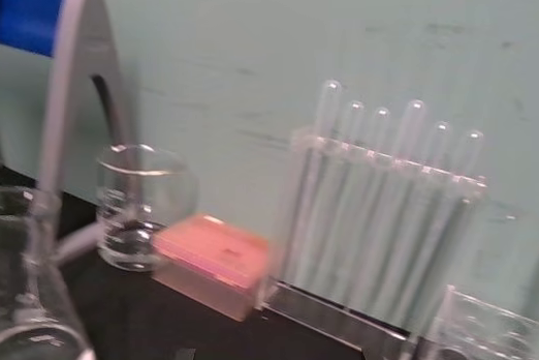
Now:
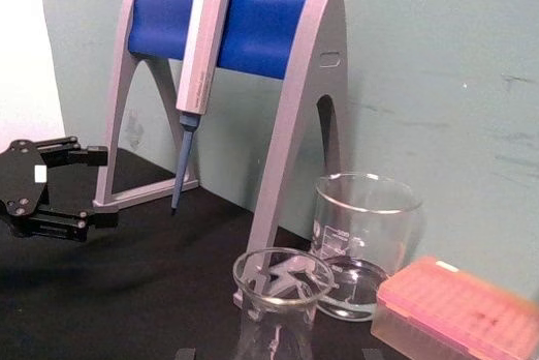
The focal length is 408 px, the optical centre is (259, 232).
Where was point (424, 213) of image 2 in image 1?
[197, 179]
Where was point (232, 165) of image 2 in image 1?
[33, 144]
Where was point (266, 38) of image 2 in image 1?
[37, 19]
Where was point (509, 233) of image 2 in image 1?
[254, 190]
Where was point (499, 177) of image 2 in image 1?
[243, 146]
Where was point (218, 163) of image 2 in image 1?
[19, 143]
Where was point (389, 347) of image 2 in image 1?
[167, 287]
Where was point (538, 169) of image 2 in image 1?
[265, 139]
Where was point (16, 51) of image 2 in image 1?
out of view
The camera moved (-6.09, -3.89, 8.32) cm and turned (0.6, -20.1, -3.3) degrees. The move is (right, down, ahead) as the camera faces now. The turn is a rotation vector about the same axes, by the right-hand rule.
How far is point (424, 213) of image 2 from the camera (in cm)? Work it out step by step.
In image 1: (197, 179)
Lens distortion: small
With the camera's turn undone = (197, 179) rotated by (-0.6, 20.1, 3.3) degrees = (345, 184)
Shift in x = 345 - 424 = -79 px
Pixels from centre = 345 - 259 = 86 px
Depth = (focal length × move right - pixels from centre × move ahead) / shift = (408 × (-6.09) - 86 × 8.32) / (-79) = (-2484.72 - 715.52) / (-79) = -3200.24 / (-79) = 40.5 cm
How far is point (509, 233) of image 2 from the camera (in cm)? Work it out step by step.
In image 1: (254, 190)
Lens distortion: small
With the camera's turn undone = (254, 190) rotated by (-0.6, 20.1, 3.3) degrees = (405, 196)
Shift in x = 405 - 509 = -104 px
Pixels from centre = 405 - 259 = 146 px
Depth = (focal length × move right - pixels from centre × move ahead) / shift = (408 × (-6.09) - 146 × 8.32) / (-104) = (-2484.72 - 1214.72) / (-104) = -3699.44 / (-104) = 35.6 cm
